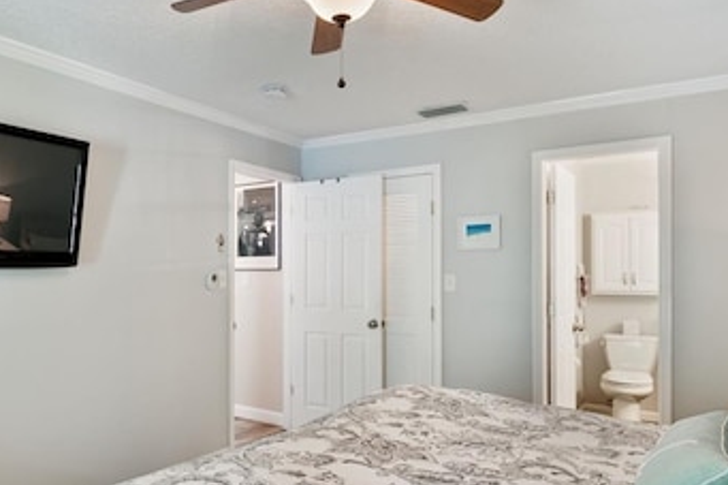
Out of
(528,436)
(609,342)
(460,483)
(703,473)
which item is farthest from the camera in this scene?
(609,342)

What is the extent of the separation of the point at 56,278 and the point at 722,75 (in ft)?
12.2

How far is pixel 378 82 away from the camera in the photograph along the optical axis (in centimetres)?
350

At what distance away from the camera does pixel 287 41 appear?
2830mm

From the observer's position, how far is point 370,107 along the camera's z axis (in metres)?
4.04

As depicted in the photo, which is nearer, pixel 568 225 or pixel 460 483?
pixel 460 483

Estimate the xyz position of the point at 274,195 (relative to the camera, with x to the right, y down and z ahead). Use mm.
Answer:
(-800, -399, 5138)

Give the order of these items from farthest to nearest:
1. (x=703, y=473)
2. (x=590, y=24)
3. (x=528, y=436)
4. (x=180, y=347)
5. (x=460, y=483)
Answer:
(x=180, y=347), (x=590, y=24), (x=528, y=436), (x=460, y=483), (x=703, y=473)

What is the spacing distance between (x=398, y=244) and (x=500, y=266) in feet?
2.51

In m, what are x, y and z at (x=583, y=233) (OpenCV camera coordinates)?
(1.90, -0.06, 5.76)

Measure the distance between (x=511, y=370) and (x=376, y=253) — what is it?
1230 millimetres

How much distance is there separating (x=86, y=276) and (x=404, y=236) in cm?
235

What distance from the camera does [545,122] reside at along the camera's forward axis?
4145mm

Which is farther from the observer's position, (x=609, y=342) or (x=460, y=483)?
(x=609, y=342)

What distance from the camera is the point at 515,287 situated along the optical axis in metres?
4.16

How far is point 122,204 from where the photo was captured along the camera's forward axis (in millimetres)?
3258

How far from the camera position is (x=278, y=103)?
12.5ft

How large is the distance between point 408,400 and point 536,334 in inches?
64.0

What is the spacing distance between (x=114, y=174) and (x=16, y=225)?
0.74 metres

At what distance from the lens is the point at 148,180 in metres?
3.43

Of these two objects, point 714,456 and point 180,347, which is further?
point 180,347

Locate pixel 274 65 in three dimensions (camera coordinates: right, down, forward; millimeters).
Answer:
(-483, -913, 3121)

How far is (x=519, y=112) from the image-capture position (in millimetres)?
4180
